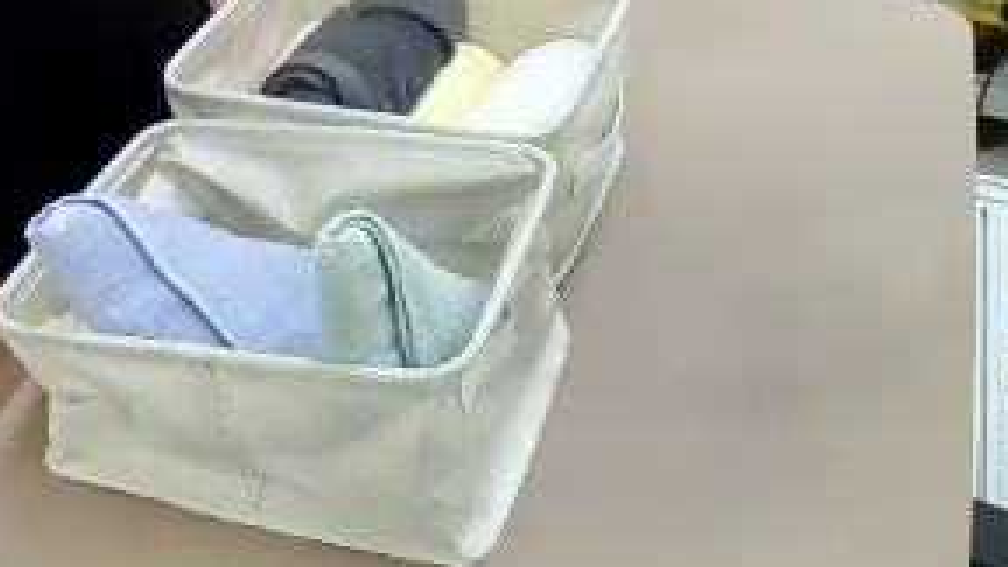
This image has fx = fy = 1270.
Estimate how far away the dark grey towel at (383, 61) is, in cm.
87.6
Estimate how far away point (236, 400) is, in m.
0.629
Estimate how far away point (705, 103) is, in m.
1.024
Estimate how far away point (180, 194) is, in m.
0.806
